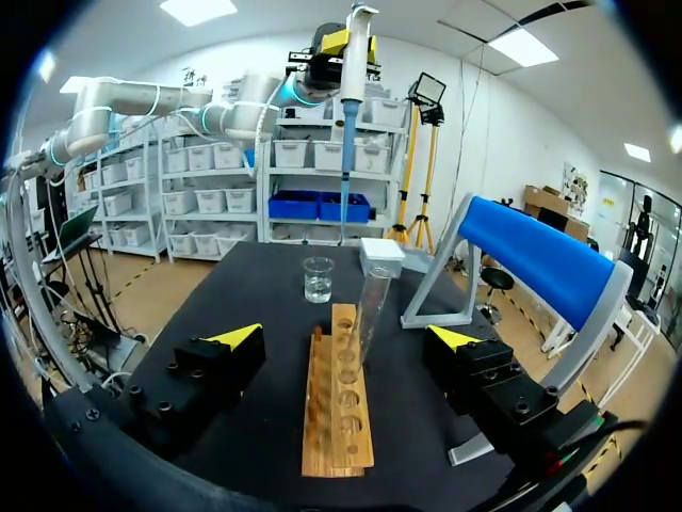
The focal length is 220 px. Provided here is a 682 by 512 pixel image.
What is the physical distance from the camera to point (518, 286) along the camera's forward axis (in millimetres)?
2122

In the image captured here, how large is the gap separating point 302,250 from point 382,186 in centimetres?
182.5

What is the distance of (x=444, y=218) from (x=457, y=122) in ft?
3.861

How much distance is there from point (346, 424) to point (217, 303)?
0.380 m

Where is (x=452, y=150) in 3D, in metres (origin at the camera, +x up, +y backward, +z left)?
(1.128, -2.182, -1.215)

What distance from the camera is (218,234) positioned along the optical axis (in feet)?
6.337

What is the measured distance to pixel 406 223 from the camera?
2465 mm

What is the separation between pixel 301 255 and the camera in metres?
0.693

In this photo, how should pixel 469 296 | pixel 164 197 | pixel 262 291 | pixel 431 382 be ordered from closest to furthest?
pixel 431 382, pixel 469 296, pixel 262 291, pixel 164 197

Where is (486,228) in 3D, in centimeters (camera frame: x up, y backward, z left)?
(3.0, -27.2, -19.9)

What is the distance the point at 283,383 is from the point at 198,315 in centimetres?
24.0

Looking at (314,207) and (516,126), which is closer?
(314,207)

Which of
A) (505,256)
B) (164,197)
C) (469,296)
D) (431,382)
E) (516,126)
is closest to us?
(505,256)

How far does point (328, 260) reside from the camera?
481 millimetres

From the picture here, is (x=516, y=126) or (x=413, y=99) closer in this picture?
(x=413, y=99)

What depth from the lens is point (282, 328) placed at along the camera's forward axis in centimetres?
39.0

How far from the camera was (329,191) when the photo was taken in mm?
2348

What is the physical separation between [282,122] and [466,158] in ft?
6.753

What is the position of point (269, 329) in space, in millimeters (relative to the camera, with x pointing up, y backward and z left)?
(-147, -383, 142)

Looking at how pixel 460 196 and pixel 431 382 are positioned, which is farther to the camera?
pixel 460 196

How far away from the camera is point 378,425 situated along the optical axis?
0.225 meters

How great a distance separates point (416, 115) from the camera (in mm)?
1518

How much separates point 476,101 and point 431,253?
2003mm
